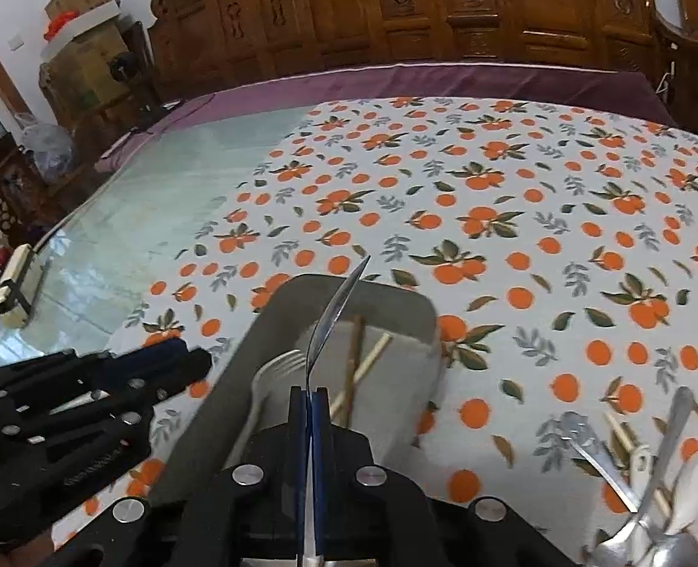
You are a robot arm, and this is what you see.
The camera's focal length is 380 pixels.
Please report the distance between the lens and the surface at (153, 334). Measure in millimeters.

356 mm.

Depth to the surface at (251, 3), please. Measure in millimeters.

1175 mm.

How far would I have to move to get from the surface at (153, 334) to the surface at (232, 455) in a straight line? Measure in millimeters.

178 mm.

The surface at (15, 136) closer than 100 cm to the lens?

No.

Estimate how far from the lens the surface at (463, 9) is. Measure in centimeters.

90.6 cm.

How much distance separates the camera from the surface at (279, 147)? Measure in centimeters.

57.0 cm.

